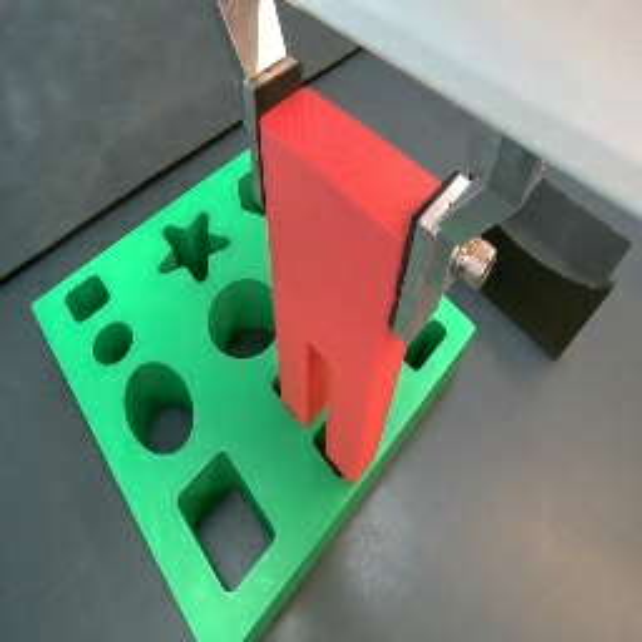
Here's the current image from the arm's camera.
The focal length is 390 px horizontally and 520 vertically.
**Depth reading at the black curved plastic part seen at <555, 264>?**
14.5 inches.

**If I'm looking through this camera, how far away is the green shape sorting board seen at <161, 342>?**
10.7 inches.

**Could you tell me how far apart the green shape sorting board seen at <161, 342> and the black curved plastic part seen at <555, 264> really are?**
13.9 inches.

